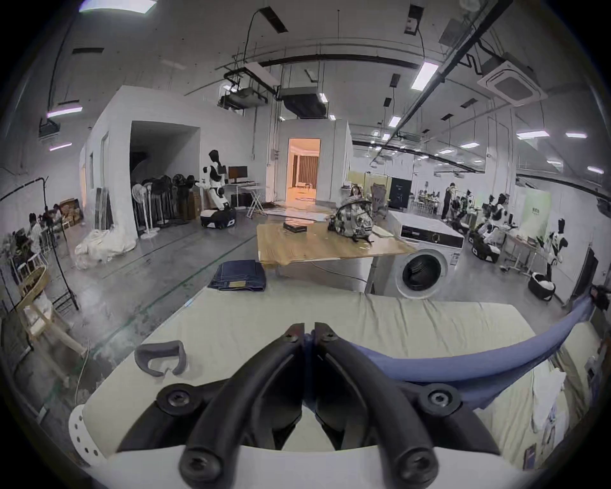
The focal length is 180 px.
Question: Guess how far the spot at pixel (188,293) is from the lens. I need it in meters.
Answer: 1.567

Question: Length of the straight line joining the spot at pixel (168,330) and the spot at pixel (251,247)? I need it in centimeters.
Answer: 223.6

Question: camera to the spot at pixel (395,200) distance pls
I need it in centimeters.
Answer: 692.9

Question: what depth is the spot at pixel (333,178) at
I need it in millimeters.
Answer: 5833

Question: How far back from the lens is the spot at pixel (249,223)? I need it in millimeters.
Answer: 3774

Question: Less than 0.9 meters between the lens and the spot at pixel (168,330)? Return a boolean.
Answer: true

